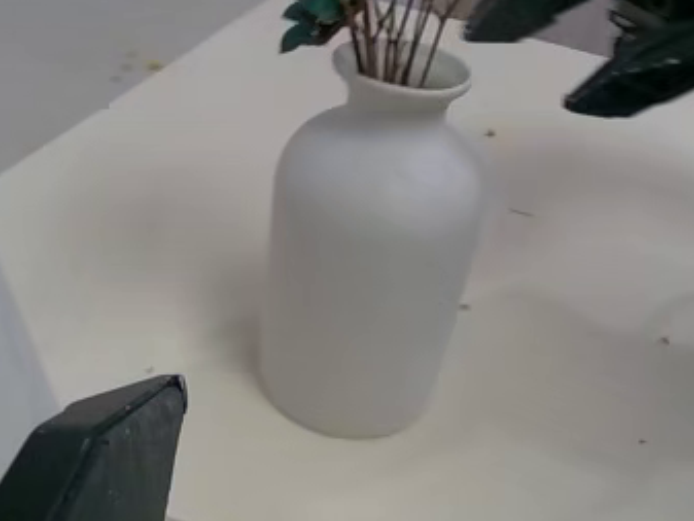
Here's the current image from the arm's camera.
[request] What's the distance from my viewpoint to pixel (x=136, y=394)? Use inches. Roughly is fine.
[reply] 4 inches from the camera.
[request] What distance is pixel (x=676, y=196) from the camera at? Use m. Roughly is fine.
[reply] I'd say 0.52 metres.
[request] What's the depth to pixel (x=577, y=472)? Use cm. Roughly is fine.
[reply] About 31 centimetres.
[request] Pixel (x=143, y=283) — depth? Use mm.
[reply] It's about 382 millimetres away.
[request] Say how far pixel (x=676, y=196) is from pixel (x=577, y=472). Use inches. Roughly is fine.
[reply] Roughly 11 inches.
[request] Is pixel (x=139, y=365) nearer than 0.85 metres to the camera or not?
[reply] Yep
